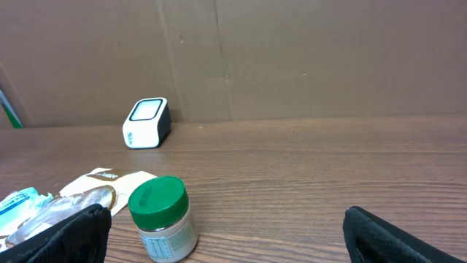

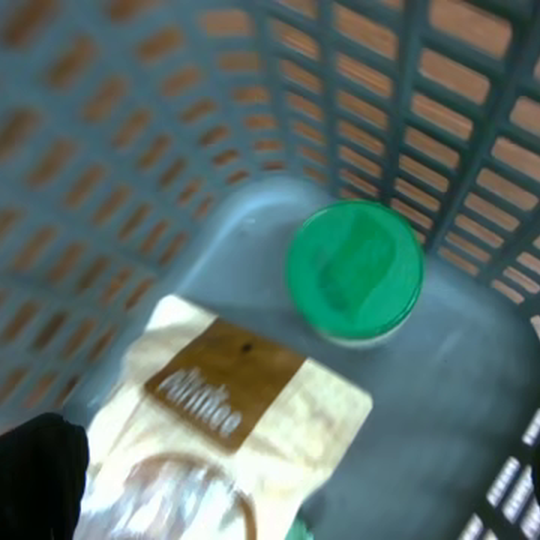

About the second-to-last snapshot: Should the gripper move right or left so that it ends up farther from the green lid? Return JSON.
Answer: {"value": "right"}
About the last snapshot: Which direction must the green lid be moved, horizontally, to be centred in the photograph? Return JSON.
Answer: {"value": "left"}
